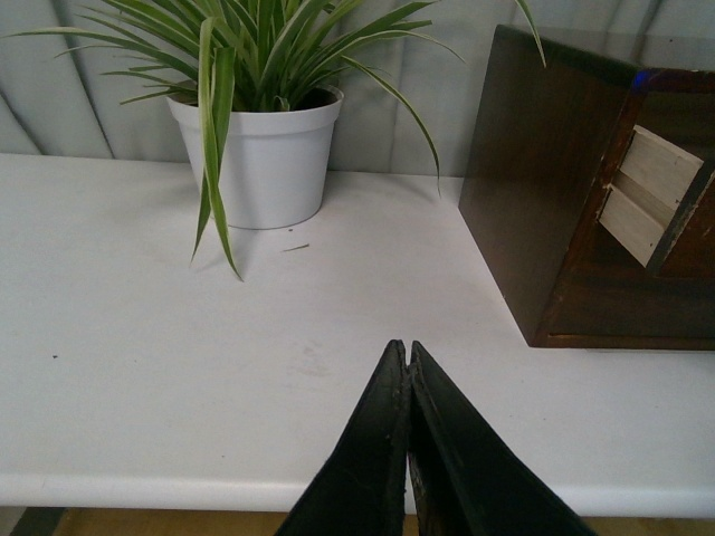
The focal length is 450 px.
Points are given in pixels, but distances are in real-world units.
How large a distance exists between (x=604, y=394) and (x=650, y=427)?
3.3 cm

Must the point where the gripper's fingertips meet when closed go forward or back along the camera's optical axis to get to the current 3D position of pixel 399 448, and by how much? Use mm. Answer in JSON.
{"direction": "back", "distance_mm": 34}

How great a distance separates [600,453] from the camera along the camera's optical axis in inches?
10.93

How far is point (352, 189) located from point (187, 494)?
0.426 m

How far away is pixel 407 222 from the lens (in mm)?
523

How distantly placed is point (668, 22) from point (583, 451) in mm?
529

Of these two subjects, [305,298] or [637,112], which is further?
[305,298]

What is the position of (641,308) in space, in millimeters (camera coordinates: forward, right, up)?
(327, 211, -25)

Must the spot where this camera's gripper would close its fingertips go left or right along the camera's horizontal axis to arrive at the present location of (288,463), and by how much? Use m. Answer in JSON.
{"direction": "left", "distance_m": 0.050}

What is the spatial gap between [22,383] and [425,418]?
1.067 feet

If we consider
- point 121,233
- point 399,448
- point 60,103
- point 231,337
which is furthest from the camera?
point 60,103

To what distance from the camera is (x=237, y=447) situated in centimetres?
26.7

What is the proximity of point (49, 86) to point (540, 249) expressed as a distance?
61.6 cm

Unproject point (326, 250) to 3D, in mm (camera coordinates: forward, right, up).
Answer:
(461, -31, 24)

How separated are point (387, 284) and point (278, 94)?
22.3 cm

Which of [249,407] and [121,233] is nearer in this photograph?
[249,407]

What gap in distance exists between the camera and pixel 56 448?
259mm

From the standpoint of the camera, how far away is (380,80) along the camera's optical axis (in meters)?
0.474

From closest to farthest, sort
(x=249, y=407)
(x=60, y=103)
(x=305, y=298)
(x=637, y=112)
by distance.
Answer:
(x=637, y=112) → (x=249, y=407) → (x=305, y=298) → (x=60, y=103)

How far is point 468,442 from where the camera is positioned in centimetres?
6.8

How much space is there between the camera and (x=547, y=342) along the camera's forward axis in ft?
1.139

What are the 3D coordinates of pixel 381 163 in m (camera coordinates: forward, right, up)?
(0.632, 0.035, 0.157)

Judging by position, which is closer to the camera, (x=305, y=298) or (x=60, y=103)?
(x=305, y=298)

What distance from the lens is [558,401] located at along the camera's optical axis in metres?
0.310

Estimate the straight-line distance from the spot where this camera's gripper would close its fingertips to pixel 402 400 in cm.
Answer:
2.3

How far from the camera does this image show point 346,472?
62 millimetres

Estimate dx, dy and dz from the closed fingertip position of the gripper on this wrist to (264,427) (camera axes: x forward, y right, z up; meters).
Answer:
(0.178, -0.069, -0.078)
